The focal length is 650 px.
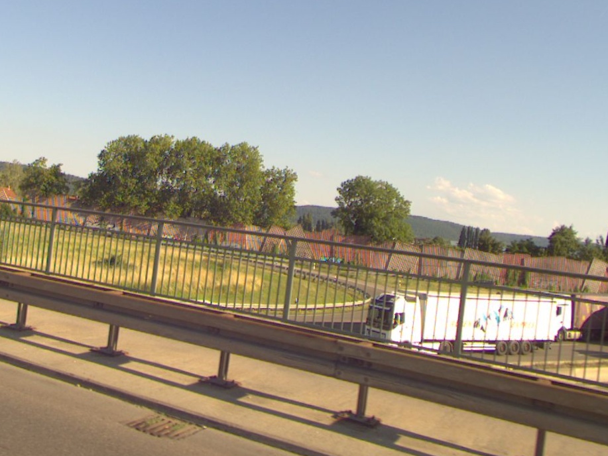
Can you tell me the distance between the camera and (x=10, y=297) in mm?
6649

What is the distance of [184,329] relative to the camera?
19.4ft

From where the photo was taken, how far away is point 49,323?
25.8ft

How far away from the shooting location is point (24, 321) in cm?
710

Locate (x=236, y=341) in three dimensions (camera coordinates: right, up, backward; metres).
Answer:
(-0.64, -0.95, -5.69)

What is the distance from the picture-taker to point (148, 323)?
6.06m

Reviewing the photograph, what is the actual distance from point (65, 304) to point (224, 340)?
1.88 metres

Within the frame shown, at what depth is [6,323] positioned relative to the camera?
742 centimetres

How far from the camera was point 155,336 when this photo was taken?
5957 mm

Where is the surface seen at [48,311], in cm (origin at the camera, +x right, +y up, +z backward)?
(-270, -84, -646)

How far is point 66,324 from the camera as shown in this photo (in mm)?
7875

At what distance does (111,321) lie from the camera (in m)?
6.16

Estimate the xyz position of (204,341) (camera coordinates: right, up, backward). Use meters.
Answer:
(-0.94, -0.98, -5.77)
